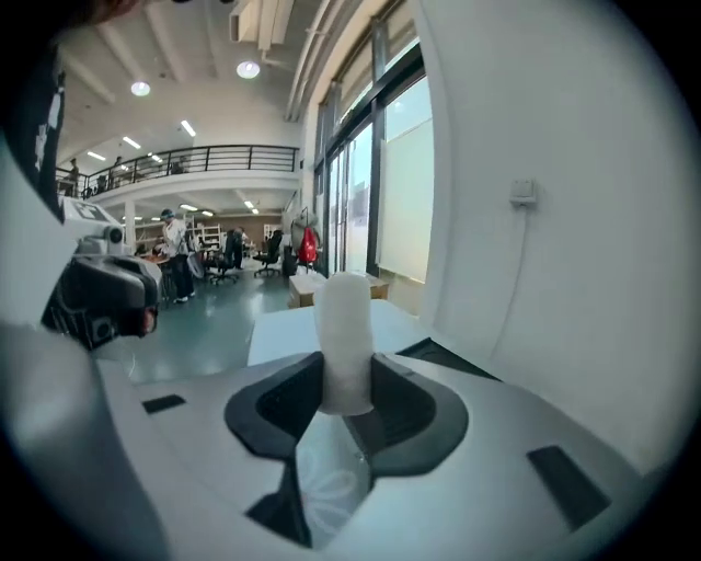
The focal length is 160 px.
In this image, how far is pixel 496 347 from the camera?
0.461 metres

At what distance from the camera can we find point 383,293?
1238 mm

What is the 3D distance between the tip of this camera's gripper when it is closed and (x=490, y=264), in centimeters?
63.9

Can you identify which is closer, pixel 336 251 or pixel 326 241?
pixel 336 251

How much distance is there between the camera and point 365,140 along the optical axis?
1653mm

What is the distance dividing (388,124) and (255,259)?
3836 millimetres

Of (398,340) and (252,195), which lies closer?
(398,340)

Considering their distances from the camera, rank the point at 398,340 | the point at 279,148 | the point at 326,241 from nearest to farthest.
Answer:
the point at 398,340, the point at 326,241, the point at 279,148

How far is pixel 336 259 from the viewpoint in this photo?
2495 millimetres

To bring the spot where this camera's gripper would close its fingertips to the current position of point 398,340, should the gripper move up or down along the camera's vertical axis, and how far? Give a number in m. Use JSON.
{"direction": "down", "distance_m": 0.157}

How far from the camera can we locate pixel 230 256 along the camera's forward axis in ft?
9.937

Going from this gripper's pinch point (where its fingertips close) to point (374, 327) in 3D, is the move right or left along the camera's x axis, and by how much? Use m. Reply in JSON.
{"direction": "right", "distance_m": 0.092}

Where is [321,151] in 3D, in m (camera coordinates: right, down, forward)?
(-0.587, -2.497, 2.838)

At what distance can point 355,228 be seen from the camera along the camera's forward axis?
6.728ft

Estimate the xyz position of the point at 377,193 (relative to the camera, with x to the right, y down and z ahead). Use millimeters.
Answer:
(265, -822, 1533)

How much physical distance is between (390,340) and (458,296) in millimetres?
359

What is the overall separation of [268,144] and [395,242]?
4340mm

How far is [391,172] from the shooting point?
1366 millimetres

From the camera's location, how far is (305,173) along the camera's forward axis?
3.259 m

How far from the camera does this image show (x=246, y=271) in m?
4.098

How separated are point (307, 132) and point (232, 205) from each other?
11.243 ft

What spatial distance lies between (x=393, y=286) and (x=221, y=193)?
5.052m

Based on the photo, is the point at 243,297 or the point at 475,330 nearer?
the point at 475,330

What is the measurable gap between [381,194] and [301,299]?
1.239m

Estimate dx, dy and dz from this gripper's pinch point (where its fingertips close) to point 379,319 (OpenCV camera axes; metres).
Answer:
(0.123, 0.122, 0.540)

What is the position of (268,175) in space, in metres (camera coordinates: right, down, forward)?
(-2.069, -2.534, 3.558)

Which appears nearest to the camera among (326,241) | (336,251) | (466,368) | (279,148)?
(466,368)
